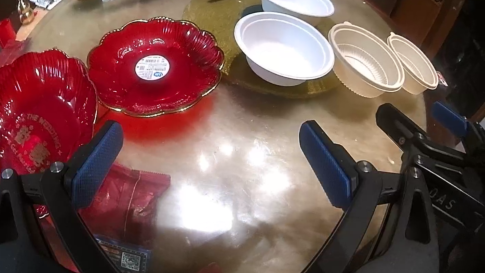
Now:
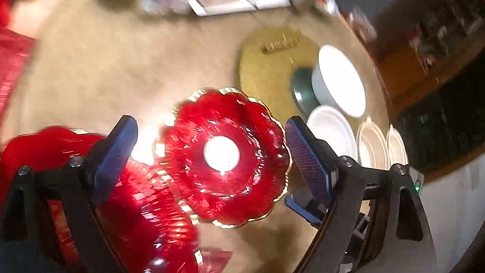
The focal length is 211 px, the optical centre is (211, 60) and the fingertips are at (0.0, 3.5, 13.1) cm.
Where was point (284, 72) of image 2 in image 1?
[234, 12]
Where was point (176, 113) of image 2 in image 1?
[102, 40]
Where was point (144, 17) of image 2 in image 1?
[107, 8]
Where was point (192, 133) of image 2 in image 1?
[120, 55]
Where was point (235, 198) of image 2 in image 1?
[169, 99]
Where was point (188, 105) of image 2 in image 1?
[114, 33]
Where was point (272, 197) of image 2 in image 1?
[207, 88]
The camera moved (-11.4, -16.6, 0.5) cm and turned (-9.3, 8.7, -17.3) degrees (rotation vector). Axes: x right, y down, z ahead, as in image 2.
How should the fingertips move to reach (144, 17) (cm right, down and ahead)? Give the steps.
Match in image 1: (107, 8)
Lens distortion: too large to triangulate
Estimated depth ≈ 32.8 cm
Right of the camera ≈ -11.0 cm
Down from the camera ≈ -7.0 cm
Offset = (right, down, depth) − fingertips = (-11.0, -7.0, 32.8) − (0.0, 3.5, 13.1) = (-11.0, -10.5, 19.7) cm
Would the fingertips close on that exact spot? no
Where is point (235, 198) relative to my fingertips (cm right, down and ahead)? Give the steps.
Match in image 1: (169, 99)
Lens distortion: too large to triangulate
Estimated depth ≈ 19.9 cm
Right of the camera ≈ 2.7 cm
Down from the camera ≈ 15.6 cm
Offset = (right, down, depth) − fingertips = (2.7, 15.6, 19.9) − (0.0, 3.5, 13.1) = (2.7, 12.1, 6.8) cm
Would the fingertips close on that exact spot? no
